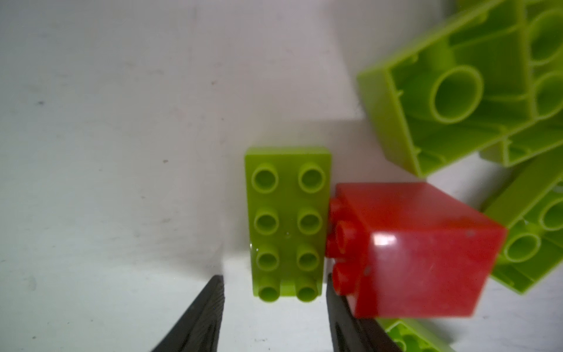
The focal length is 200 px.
<question>If the image is given a quarter turn clockwise, would the long green brick at <287, 219> end up above or below the red brick at <420, 249>?
Options: above | below</question>
<answer>above</answer>
<question>Suppose each object is pasted where the other one was. Is the long green brick at <287, 219> now to the right or left of the red brick at <420, 249>?
Options: right | left</question>
<answer>right</answer>
